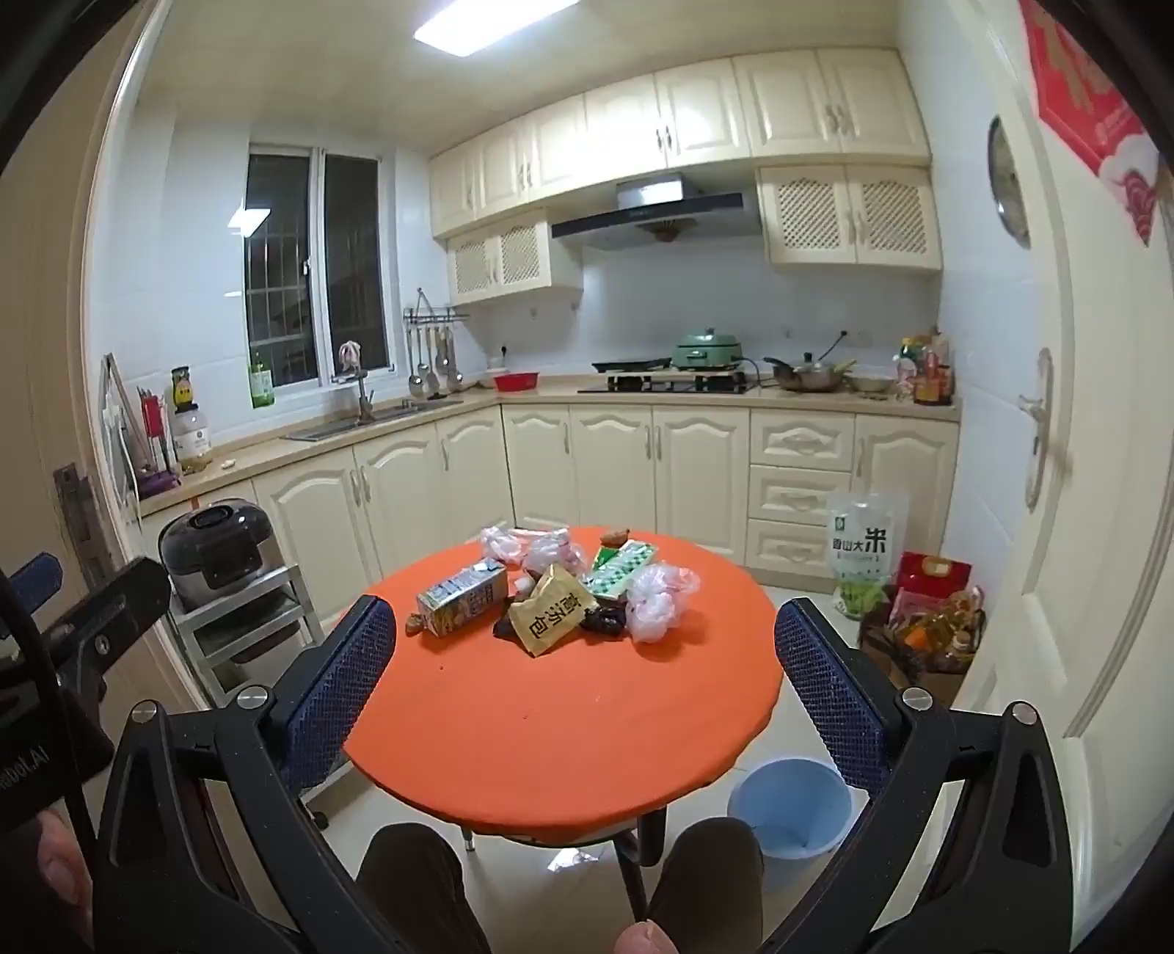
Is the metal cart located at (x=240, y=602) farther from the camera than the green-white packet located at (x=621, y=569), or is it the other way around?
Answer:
the metal cart
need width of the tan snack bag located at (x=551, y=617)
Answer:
~6.4 cm
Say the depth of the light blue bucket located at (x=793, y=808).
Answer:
~69.9 cm
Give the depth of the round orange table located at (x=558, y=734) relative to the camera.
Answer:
~34.9 cm
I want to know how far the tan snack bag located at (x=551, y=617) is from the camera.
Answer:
~48.9 cm
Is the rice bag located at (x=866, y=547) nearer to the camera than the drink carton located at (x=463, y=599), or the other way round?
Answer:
the drink carton
